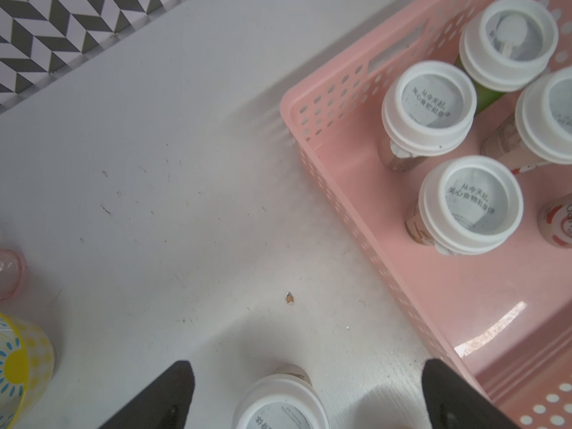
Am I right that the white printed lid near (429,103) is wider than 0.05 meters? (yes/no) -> Yes
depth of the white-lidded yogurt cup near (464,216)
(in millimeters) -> 184 millimeters
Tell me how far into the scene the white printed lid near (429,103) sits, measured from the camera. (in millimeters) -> 202 millimeters
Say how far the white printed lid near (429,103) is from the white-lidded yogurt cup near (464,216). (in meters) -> 0.093 meters
